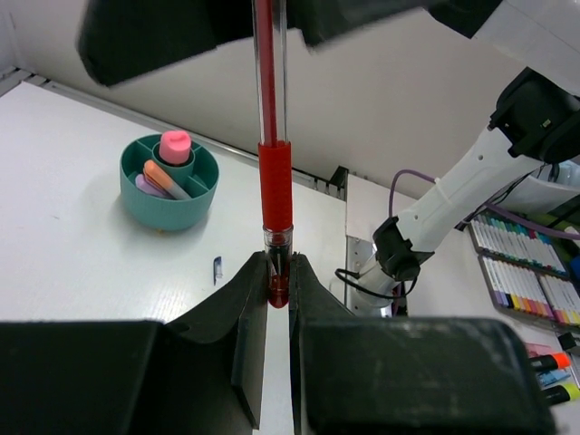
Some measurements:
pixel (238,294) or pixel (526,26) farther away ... Pixel (526,26)
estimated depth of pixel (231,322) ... 7.8 cm
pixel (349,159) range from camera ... 84.6 cm
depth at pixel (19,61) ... 73.6 cm
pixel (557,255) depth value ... 93.1 cm
